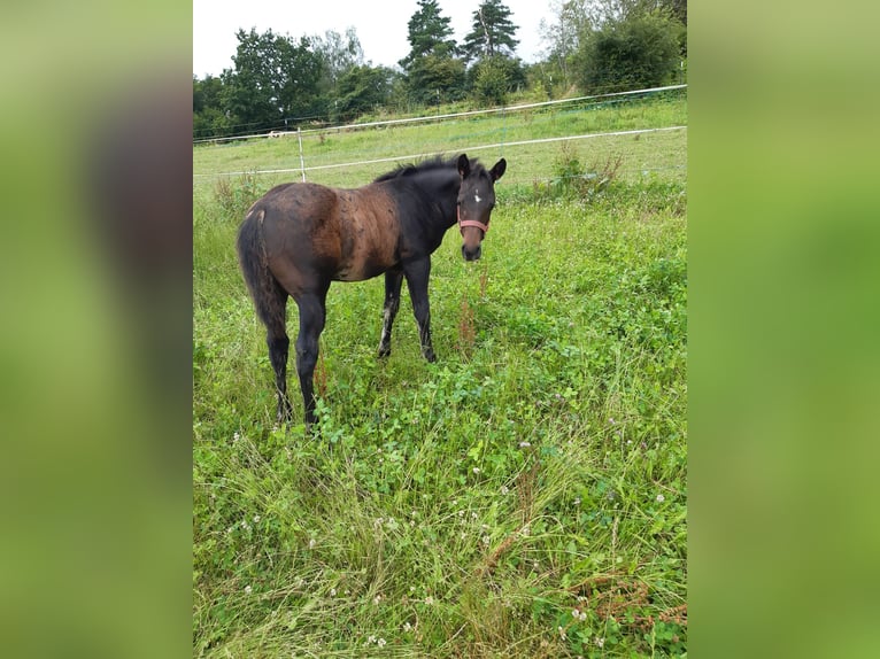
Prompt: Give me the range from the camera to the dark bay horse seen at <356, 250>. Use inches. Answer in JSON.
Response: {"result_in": 99.6}

